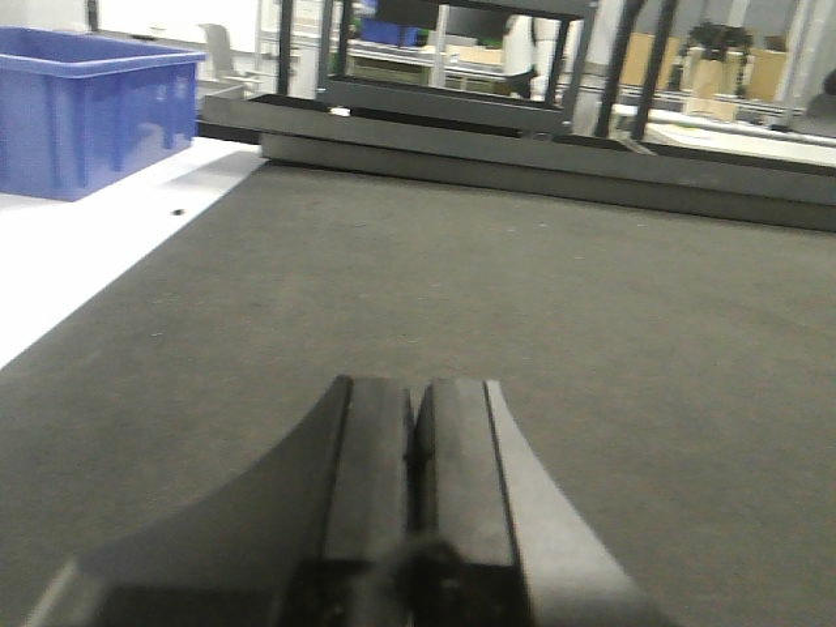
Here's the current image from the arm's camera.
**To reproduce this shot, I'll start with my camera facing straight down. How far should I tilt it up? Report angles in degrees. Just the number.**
66

